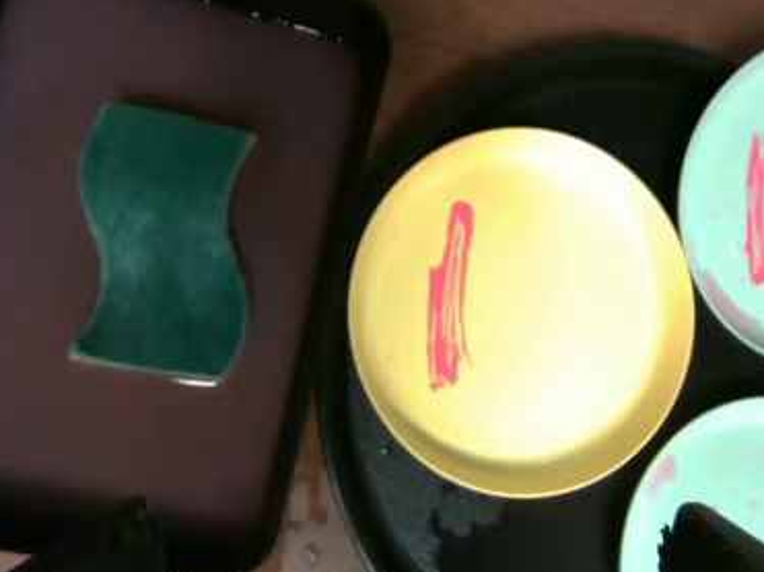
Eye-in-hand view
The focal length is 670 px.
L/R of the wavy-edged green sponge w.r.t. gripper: left
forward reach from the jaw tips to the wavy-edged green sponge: 203 millimeters
